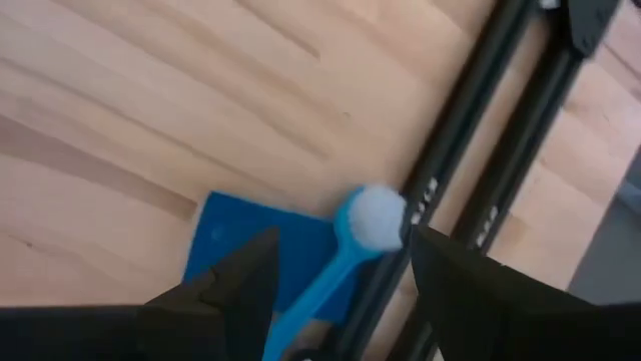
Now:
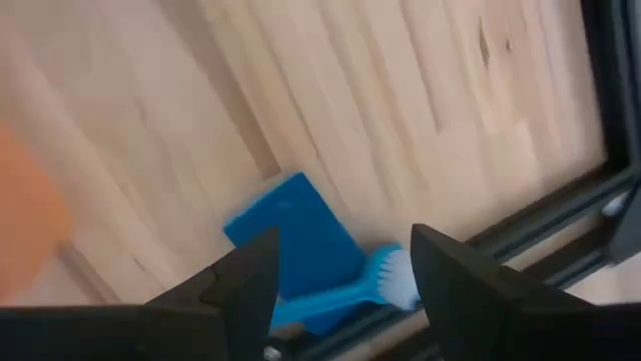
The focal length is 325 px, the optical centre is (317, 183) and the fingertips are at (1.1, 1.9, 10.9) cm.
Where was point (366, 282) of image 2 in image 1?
[344, 245]
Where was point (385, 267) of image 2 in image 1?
[353, 219]
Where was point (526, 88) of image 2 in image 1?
out of view
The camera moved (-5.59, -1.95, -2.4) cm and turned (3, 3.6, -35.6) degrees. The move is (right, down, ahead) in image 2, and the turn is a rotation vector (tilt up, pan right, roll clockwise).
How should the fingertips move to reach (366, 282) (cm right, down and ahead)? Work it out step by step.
Same point in image 1: (344, 245)
Lens distortion: small
Without the rotation = (344, 245) rotated by (-3, -3.6, 35.6) degrees = (278, 260)
Shift in x = 278 - 366 = -88 px
Pixels from centre = 278 - 317 = -39 px
Depth = (focal length * move right - pixels from centre * move ahead) / shift = (325 * (-5.59) - (-39) * (-2.4)) / (-88) = (-1816.75 - 93.6) / (-88) = -1910.35 / (-88) = 21.7 cm
Right of the camera = (x - centre x) * depth / focal length = (366 - 317) * 21.7 / 325 = 3.3 cm
Down from the camera = (y - centre y) * depth / focal length = (282 - 183) * 21.7 / 325 = 6.6 cm
Offset = (right, down, depth) - fingertips = (3.3, 6.6, 21.7) - (1.1, 1.9, 10.9) = (2.2, 4.7, 10.8) cm
Is that point where the fingertips would close? no
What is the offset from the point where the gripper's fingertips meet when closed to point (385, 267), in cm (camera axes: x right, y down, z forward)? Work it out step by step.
Same point in image 1: (353, 219)
Lens distortion: small
Without the rotation = (353, 219) rotated by (-3, -3.6, 35.6) degrees = (301, 243)
Shift in x = 301 - 385 = -84 px
Pixels from centre = 301 - 317 = -16 px
Depth = (focal length * move right - pixels from centre * move ahead) / shift = (325 * (-5.59) - (-16) * (-2.4)) / (-84) = (-1816.75 - 38.4) / (-84) = -1855.15 / (-84) = 22.1 cm
Right of the camera = (x - centre x) * depth / focal length = (385 - 317) * 22.1 / 325 = 4.6 cm
Down from the camera = (y - centre y) * depth / focal length = (267 - 183) * 22.1 / 325 = 5.7 cm
Offset = (right, down, depth) - fingertips = (4.6, 5.7, 22.1) - (1.1, 1.9, 10.9) = (3.5, 3.8, 11.2) cm
Is that point where the fingertips would close? no
